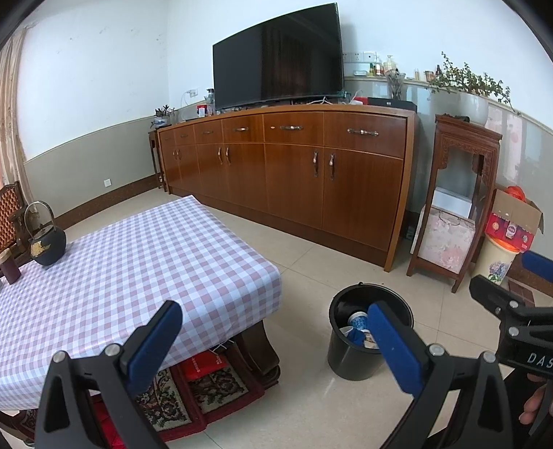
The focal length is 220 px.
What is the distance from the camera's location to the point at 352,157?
0.92m

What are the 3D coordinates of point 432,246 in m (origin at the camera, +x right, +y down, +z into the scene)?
(0.737, 0.092, 0.852)

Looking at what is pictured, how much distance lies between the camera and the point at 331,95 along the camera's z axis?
1086 mm

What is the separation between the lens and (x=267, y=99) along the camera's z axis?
4.510ft

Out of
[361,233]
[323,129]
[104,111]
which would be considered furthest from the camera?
[104,111]

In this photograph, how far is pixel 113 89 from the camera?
1.74 meters

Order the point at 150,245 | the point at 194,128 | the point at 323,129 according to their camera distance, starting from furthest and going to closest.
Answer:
the point at 194,128
the point at 323,129
the point at 150,245

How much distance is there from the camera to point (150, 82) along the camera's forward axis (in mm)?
2077

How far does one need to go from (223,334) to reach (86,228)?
2.37 meters

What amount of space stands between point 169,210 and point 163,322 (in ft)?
2.05

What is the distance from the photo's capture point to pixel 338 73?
1.01m

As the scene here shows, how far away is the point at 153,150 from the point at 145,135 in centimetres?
24.3

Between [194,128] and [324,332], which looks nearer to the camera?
[324,332]

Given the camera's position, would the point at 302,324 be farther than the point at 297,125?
No

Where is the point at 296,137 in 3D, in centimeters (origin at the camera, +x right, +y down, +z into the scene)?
(10.2, -44.4, 106.5)

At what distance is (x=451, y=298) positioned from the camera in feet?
2.53

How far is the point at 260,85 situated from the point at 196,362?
162.6cm

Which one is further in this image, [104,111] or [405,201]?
[104,111]

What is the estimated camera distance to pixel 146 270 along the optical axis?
37.3cm

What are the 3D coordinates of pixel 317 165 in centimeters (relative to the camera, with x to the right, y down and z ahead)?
(20.3, -29.0, 105.3)

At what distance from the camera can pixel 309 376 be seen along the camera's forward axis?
57.1cm

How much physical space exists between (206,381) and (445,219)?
43.21 inches

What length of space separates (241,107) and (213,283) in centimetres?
161.4
